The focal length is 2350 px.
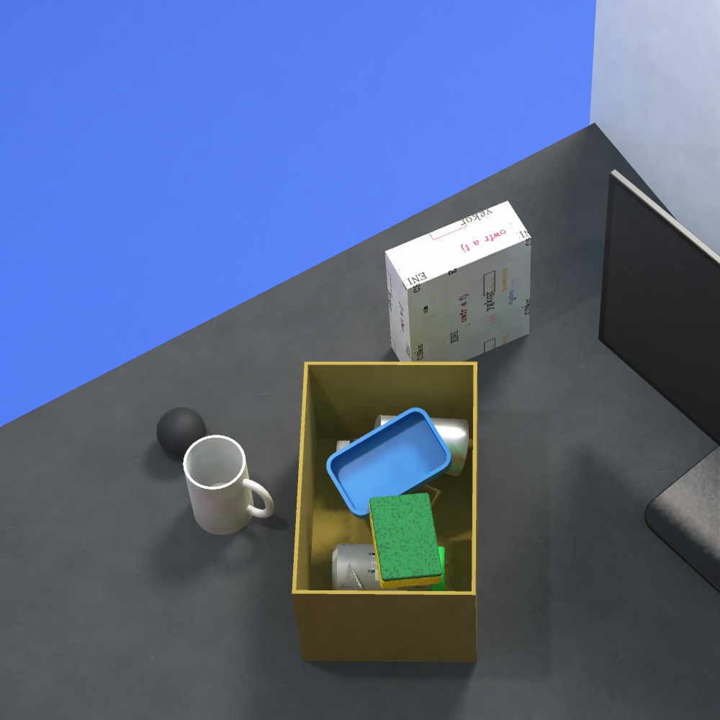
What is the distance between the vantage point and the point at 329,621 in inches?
103.27

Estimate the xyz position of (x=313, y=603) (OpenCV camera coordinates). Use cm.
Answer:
(-5.1, 26.7, 258.5)

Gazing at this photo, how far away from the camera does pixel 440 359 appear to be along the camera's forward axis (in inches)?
113.80

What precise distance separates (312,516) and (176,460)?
0.19 m

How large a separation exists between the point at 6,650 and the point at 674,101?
3.386 ft

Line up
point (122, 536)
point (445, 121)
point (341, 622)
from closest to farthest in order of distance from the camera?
point (341, 622), point (122, 536), point (445, 121)

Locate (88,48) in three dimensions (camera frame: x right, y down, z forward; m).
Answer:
(-0.487, -0.559, 4.230)

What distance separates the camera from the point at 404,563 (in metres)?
2.63

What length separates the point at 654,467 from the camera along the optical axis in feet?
9.27

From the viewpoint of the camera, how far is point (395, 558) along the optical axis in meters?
2.63

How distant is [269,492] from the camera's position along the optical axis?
9.295 feet

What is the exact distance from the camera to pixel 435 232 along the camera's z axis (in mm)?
2773

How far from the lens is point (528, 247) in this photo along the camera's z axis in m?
2.78

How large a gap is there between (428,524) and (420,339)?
0.27 m

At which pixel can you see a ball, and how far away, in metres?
(180, 430), 2.819 metres

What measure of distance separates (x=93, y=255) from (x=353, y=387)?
4.311 ft

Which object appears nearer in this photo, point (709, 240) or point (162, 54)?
point (709, 240)

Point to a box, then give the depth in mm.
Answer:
(460, 288), 2782 mm

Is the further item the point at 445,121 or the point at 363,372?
the point at 445,121
